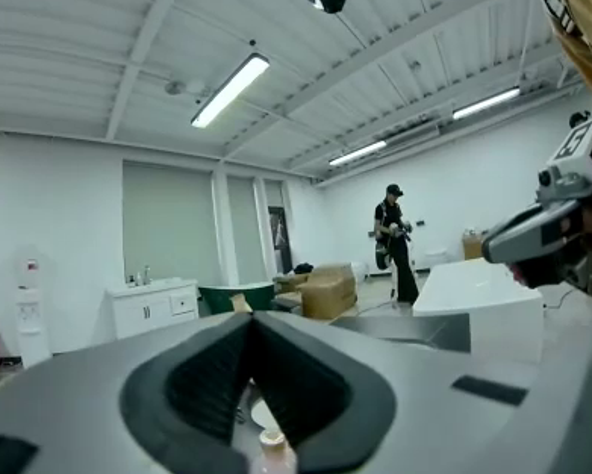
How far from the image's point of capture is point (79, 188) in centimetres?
191.8

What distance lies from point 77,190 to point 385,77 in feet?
13.319

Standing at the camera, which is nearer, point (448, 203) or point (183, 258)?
point (183, 258)

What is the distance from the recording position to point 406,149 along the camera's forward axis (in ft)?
13.894

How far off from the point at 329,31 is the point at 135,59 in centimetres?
171.7

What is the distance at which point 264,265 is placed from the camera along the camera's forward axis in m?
4.255

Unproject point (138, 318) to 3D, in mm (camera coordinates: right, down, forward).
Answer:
(-1600, 928, 2018)

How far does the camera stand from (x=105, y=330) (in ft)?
6.690

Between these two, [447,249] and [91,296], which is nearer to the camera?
[91,296]

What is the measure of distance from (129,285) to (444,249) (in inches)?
200.26

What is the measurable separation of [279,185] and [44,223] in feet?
13.733

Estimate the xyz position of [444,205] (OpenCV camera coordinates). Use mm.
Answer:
(2970, -545, 4314)

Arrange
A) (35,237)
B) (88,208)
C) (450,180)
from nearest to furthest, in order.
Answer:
(35,237) < (88,208) < (450,180)

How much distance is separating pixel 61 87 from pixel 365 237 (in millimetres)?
5835

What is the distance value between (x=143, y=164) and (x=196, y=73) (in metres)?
1.647

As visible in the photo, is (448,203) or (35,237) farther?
(448,203)

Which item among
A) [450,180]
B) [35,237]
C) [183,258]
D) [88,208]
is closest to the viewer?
[35,237]

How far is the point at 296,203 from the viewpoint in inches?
193.33

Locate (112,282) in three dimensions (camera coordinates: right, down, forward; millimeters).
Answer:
(-2133, 625, 2189)

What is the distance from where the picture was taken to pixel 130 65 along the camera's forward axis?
47.67 inches

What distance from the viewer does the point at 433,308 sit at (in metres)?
1.305

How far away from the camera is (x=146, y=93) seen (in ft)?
5.782

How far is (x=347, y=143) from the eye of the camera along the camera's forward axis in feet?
12.740
